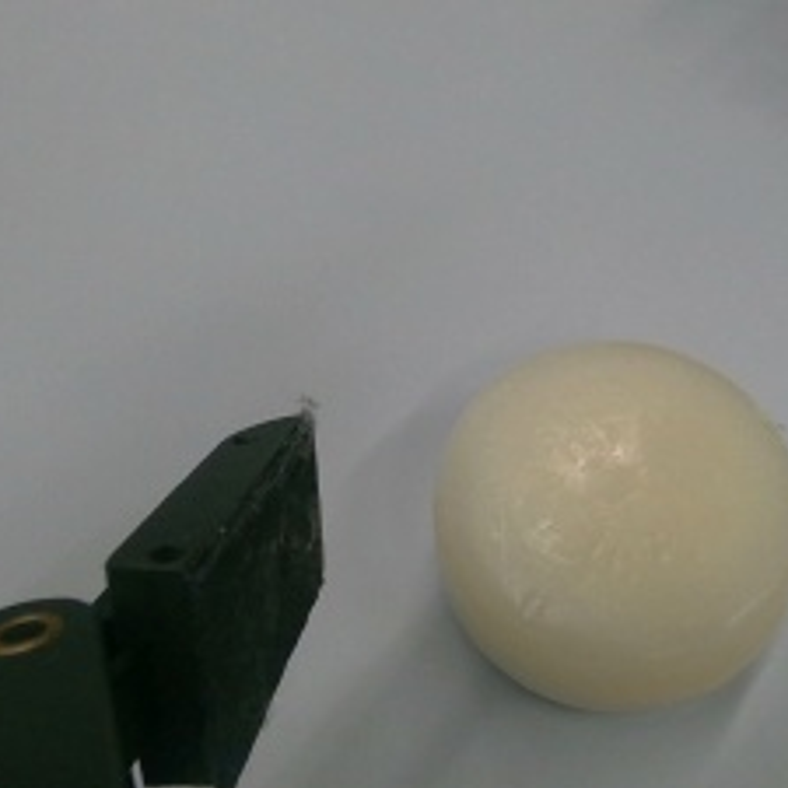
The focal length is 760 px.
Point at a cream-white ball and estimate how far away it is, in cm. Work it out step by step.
Position in the image: (621, 499)
Endpoints: (618, 344), (618, 709)
Size in the image = 709 - 344 = 365 px
Real size ≈ 6.4 cm
Depth = focal length * real size / size in the image = 760 * 6.4 / 365 = 13.3 cm
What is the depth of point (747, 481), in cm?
12.9
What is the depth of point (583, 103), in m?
0.24
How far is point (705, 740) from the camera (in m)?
0.14
